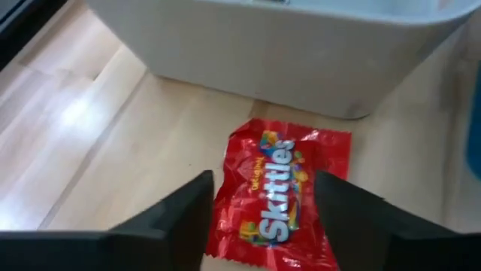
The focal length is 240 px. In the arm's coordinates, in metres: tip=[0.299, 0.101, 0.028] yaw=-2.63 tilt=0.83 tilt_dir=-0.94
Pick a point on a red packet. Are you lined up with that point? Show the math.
Red packet: pixel (282, 191)
Going straight down, the gripper lands at: (267, 195)
Error right in the picture ~ 0.008 m
Error up in the picture ~ 0.001 m
Picture right, in the arm's axes = (cos(yaw), sin(yaw)) = (cos(-2.63), sin(-2.63)) = (-0.872, -0.490)
Picture up, in the arm's axes = (-sin(yaw), cos(yaw)) = (0.490, -0.872)
Move = error right * picture right + error up * picture up = 0.008 * (-0.872, -0.490) + 0.001 * (0.490, -0.872) = (-0.006, -0.005) m
Target = tip + move = (0.299, 0.101) + (-0.006, -0.005) = (0.293, 0.096) m
Length of the move = sqrt((-0.006)**2 + (-0.005)**2) = 0.008 m
Lined up (within 0.02 m)? 0.008 < 0.02, so yes
